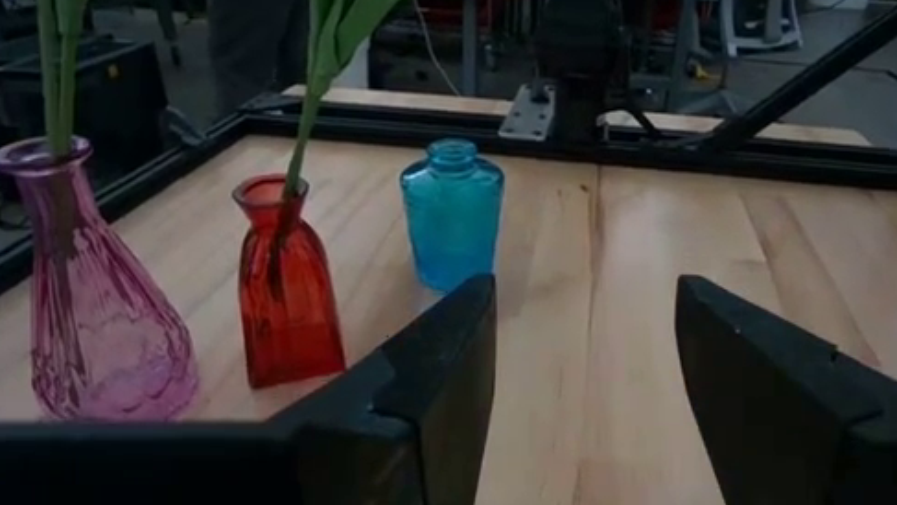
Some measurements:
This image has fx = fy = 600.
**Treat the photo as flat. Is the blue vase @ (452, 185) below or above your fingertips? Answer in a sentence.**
The blue vase @ (452, 185) appears above the fingertips in the photo.

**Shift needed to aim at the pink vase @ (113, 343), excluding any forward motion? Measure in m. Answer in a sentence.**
Move 0.217 m left and 0.106 m down to align with the pink vase @ (113, 343).

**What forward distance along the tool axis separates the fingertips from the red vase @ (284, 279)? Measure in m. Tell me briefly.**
0.185 m along the approach axis.

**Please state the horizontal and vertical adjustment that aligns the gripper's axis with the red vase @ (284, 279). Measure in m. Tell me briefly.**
It's 0.146 m left and 0.090 m down.

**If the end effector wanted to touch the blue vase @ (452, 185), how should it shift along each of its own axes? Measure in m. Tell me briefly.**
You'd move 0.068 m left, 0.067 m down and 0.274 m forward.

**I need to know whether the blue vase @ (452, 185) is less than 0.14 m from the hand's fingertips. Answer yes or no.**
No.

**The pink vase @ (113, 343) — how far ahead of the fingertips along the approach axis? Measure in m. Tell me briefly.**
The pink vase @ (113, 343) is 0.148 m ahead.

